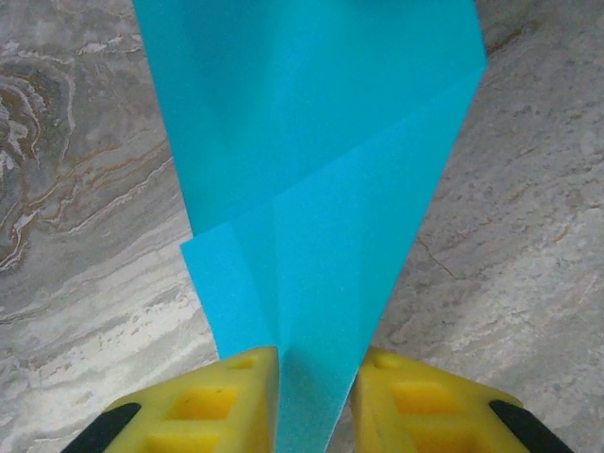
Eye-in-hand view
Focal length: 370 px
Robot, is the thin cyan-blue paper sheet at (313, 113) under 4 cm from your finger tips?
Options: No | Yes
No
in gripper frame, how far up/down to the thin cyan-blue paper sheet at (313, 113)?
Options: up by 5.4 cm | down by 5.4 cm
up by 5.4 cm
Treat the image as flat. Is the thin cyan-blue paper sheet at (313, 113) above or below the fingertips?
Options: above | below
above
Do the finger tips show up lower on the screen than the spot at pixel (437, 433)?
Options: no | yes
no
